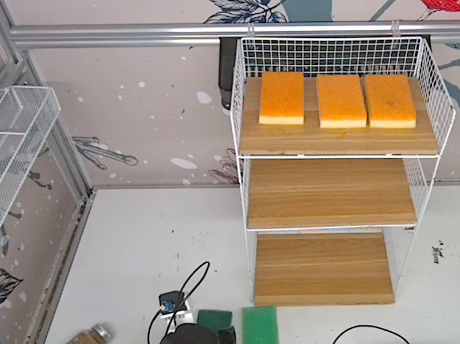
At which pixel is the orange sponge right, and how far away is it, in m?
(390, 103), 0.747 m
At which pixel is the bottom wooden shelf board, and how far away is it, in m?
(291, 270), 1.060 m
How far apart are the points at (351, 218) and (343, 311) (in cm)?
25.0
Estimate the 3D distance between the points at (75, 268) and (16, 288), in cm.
12.8
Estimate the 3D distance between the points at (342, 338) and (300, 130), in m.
0.320
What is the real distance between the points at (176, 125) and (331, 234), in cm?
44.3
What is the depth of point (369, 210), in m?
0.847
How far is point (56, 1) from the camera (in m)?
0.912
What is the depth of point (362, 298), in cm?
100.0
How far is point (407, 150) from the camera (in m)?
0.710
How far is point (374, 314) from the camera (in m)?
1.001
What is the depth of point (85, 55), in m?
1.014
